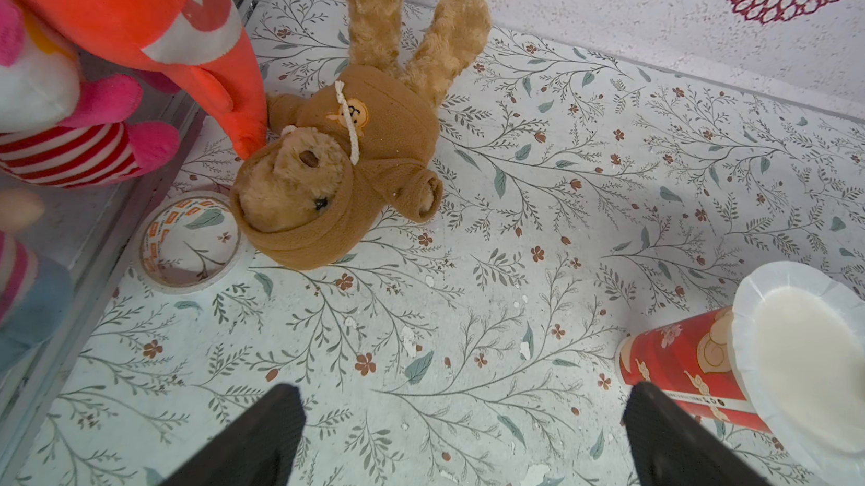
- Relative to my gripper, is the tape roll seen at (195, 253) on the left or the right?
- left
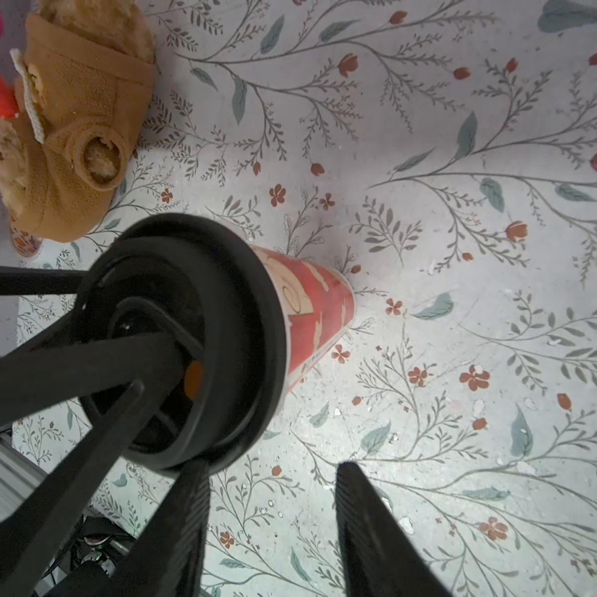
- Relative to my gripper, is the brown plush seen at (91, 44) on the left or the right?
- left
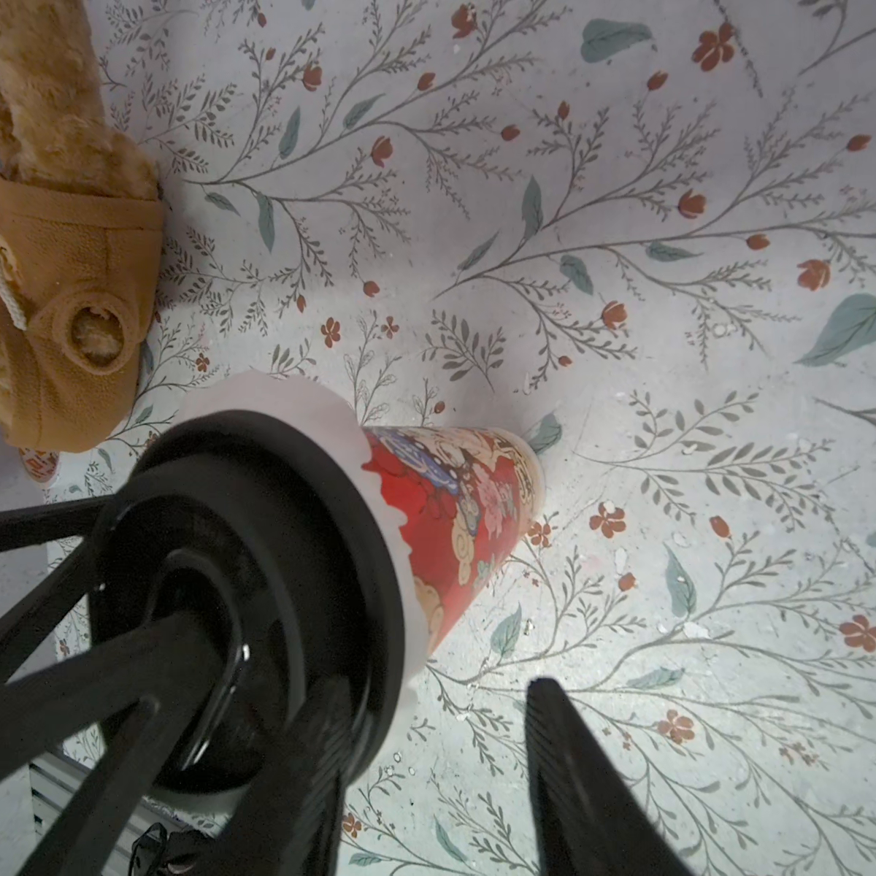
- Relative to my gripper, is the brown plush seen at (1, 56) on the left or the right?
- left
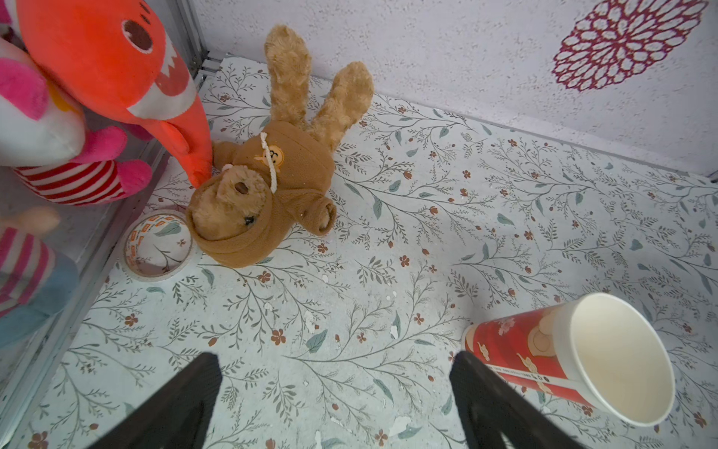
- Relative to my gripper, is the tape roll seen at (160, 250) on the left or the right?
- left
